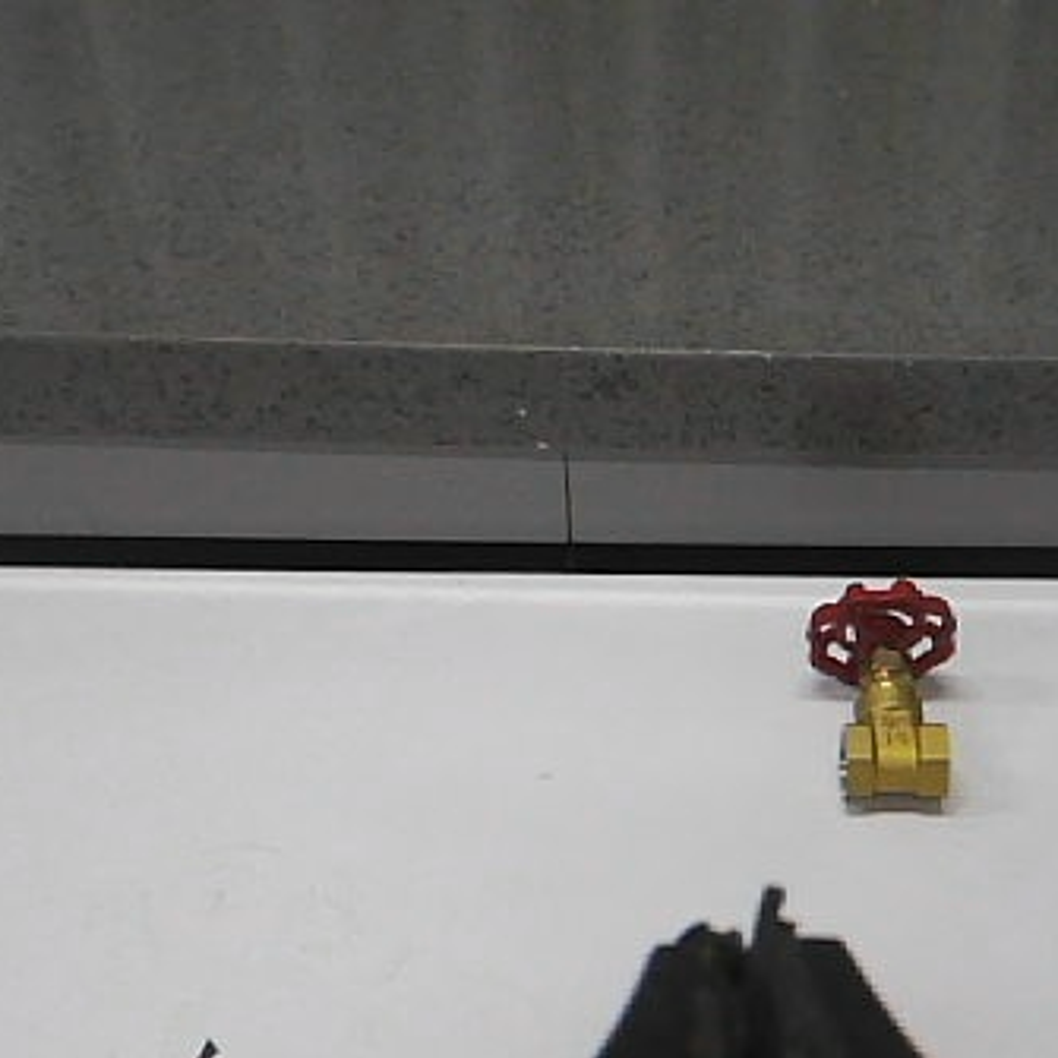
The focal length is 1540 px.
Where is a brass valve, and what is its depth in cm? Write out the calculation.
Location: (873, 639)
Endpoints: (882, 592), (882, 797)
Apparent size = 797 − 592 = 205 px
Real size ≈ 7.1 cm
Distance = focal length × real size / apparent size = 1540 × 7.1 / 205 = 53.3 cm
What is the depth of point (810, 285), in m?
0.58
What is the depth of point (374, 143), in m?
0.65
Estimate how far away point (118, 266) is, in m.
0.58
